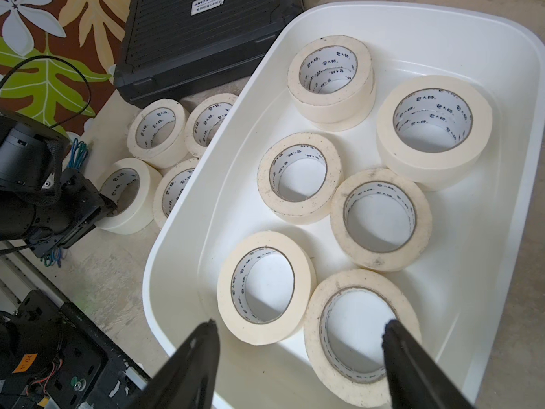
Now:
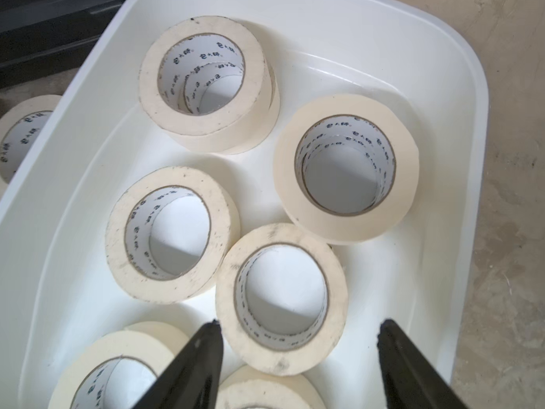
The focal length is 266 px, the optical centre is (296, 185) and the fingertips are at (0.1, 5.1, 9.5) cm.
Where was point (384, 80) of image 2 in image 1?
[463, 74]
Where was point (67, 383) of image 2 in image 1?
[229, 262]
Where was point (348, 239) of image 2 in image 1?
[434, 167]
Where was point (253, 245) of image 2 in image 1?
[357, 181]
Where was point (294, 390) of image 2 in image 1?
[388, 279]
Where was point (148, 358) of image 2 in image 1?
[284, 250]
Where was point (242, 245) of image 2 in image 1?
[349, 181]
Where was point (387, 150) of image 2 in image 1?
[466, 112]
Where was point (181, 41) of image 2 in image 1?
[314, 51]
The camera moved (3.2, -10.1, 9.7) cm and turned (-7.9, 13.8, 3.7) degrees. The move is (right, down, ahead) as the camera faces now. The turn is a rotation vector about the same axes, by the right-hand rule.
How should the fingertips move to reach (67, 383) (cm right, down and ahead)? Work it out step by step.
Match in image 1: (229, 262)
Lens distortion: small
Without the rotation = (229, 262) rotated by (7.9, -13.8, -3.7) degrees = (163, 235)
Disparity in y = 235 − 383 = -148 px
Pixels from centre = 235 − 185 = 50 px
Depth = (focal length × move down − pixels from centre × move ahead) / disparity = (266 × (-10.1) − 50 × 9.7) / (-148) = (-2686.6 − 485) / (-148) = -3171.6 / (-148) = 21.4 cm
Right of the camera ≈ -18.6 cm
Down from the camera ≈ 14.9 cm
Offset = (right, down, depth) − fingertips = (-18.6, 14.9, 21.4) − (0.1, 5.1, 9.5) = (-18.7, 9.8, 11.9) cm
Between the fingers? no
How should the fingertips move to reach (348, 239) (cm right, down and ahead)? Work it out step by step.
Match in image 1: (434, 167)
Lens distortion: small
Without the rotation = (434, 167) rotated by (7.9, -13.8, -3.7) degrees = (360, 126)
Disparity in y = 126 − 239 = -113 px
Pixels from centre = 126 − 185 = -59 px
Depth = (focal length × move down − pixels from centre × move ahead) / disparity = (266 × (-10.1) − (-59) × 9.7) / (-113) = (-2686.6 − (-572.3)) / (-113) = -2114.3 / (-113) = 18.7 cm
Right of the camera ≈ 3.7 cm
Down from the camera ≈ 3.5 cm
Offset = (right, down, depth) − fingertips = (3.7, 3.5, 18.7) − (0.1, 5.1, 9.5) = (3.6, -1.6, 9.2) cm
Between the fingers? no
